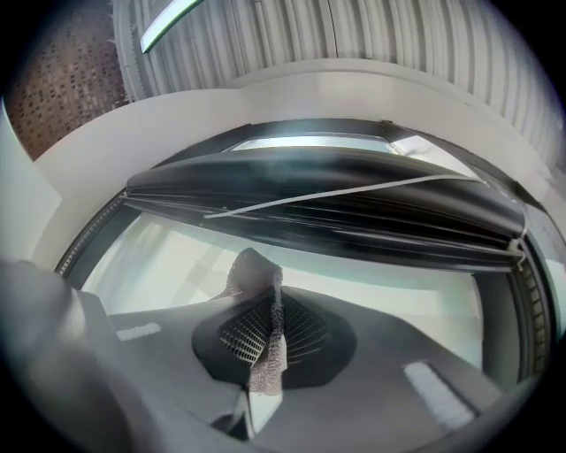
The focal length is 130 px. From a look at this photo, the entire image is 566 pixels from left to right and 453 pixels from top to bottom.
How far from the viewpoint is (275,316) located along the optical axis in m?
0.097

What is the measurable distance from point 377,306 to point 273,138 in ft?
2.913

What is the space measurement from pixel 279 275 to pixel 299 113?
95.8 centimetres

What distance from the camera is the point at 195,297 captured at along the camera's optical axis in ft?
0.481

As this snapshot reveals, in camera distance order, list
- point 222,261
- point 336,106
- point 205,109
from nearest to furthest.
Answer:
point 222,261 → point 205,109 → point 336,106

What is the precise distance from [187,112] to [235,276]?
75.9 cm

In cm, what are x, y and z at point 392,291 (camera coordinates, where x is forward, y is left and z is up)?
(11.8, -12.8, -7.9)

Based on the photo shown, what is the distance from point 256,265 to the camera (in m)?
0.123

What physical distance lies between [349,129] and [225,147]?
0.743 m

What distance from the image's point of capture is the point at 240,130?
757 mm

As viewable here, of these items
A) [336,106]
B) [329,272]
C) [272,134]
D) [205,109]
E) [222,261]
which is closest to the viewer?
[329,272]

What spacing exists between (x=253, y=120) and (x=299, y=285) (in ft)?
3.519

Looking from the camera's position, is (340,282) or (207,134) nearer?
(340,282)

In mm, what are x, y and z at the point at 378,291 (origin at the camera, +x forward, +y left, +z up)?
(123, -111, -78)

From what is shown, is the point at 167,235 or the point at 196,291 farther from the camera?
the point at 167,235

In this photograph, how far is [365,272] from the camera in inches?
5.51

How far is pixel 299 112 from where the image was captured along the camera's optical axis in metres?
0.705

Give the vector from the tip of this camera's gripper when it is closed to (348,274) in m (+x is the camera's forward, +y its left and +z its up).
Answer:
(0.037, -0.086, -0.009)

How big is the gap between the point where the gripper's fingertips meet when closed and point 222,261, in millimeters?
111

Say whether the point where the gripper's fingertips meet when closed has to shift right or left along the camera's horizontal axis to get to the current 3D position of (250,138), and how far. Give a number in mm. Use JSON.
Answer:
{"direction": "left", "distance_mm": 208}

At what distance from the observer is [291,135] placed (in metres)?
0.745

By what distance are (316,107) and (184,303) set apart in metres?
1.019

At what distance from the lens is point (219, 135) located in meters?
0.621

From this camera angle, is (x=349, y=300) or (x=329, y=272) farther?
(x=329, y=272)

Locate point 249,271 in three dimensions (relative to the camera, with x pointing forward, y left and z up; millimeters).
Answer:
(121, 30, -46)

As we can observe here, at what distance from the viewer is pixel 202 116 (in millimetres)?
518

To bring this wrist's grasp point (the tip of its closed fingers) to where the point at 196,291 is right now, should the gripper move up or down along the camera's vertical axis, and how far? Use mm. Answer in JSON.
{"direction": "down", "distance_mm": 41}
